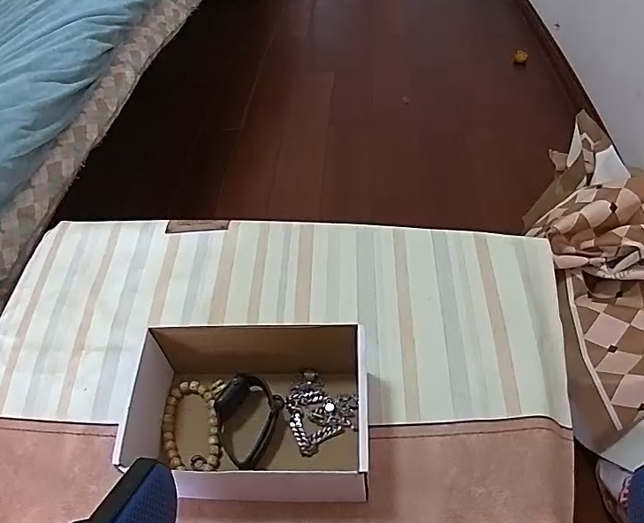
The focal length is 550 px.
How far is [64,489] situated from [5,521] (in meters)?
0.071

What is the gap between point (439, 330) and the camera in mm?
479

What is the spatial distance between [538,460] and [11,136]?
0.703m

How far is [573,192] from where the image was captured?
0.929 metres

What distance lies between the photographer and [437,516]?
36.7cm

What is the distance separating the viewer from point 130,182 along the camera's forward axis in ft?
4.521

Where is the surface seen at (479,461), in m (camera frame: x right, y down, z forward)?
(0.121, 0.156, 0.392)

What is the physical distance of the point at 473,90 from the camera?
1.558 metres

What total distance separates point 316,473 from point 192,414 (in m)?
0.153

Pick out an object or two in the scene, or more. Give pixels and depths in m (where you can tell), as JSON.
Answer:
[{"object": "wooden bead bracelet", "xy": [178, 422]}, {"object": "shallow white cardboard box", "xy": [136, 413], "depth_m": 0.385}, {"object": "silver chain", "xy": [324, 409]}, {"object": "black band", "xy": [249, 426]}]

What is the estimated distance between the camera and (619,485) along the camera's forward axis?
643 millimetres

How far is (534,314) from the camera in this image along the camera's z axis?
48.4 centimetres

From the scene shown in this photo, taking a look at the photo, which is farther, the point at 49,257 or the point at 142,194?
the point at 142,194

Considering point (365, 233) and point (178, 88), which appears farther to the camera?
point (178, 88)

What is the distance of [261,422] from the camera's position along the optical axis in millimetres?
432

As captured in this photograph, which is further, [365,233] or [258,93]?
[258,93]

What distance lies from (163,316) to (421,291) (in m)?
0.250

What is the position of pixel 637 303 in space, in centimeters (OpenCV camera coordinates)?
(49.8, 6.0, 75.9)
